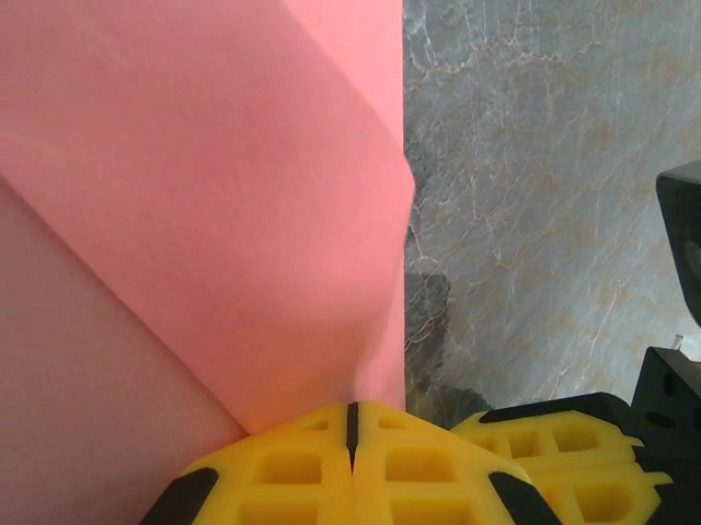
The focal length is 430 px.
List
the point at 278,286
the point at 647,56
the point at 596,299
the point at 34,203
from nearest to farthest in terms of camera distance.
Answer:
1. the point at 34,203
2. the point at 278,286
3. the point at 647,56
4. the point at 596,299

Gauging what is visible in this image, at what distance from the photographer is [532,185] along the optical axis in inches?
5.24

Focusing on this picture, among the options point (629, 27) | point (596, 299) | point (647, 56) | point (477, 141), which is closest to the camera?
point (477, 141)

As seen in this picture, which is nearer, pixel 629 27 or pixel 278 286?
pixel 278 286

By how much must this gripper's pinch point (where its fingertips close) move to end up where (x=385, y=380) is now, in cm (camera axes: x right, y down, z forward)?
(0.8, -0.8, 0.6)

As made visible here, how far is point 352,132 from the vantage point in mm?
74

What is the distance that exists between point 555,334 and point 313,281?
0.487 feet

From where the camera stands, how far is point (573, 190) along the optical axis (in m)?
0.16

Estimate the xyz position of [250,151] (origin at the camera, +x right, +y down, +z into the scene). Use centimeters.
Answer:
(-1.4, -1.6, 6.2)

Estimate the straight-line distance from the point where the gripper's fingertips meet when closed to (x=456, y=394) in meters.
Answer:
0.05

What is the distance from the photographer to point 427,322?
110 millimetres

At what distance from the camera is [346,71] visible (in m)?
0.07

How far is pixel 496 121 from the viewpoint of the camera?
0.11m

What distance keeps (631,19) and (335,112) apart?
0.496ft

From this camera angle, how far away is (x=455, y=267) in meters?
0.11

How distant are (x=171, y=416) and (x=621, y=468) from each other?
9.4cm

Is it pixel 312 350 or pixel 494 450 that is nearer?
pixel 312 350

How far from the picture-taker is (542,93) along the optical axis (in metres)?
0.12

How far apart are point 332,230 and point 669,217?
0.276ft

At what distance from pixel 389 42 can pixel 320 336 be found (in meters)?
0.06

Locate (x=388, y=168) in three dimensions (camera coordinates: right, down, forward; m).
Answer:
(0.008, -0.018, 0.083)

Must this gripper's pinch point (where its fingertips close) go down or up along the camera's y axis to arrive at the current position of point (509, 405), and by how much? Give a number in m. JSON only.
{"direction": "down", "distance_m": 0.021}

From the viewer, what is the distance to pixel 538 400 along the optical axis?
0.625ft

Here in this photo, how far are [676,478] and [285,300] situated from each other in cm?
8.9

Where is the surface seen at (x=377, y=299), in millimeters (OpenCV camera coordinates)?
(7, 7, 89)

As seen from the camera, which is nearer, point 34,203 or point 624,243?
point 34,203

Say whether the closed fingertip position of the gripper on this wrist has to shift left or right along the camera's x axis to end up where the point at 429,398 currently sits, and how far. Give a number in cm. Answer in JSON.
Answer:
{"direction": "right", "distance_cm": 2.3}
